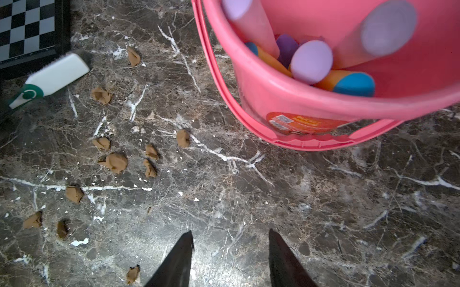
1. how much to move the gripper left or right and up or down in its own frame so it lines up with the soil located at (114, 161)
The sideways and vertical offset from the gripper's axis to the soil located at (114, 161) is 19 cm to the left and 5 cm down.
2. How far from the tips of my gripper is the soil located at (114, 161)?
The fingertips are 26 cm from the soil located at (114, 161).
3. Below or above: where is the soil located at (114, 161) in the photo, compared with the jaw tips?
In the photo, the soil located at (114, 161) is above the jaw tips.
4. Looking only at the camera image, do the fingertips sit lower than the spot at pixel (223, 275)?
No.
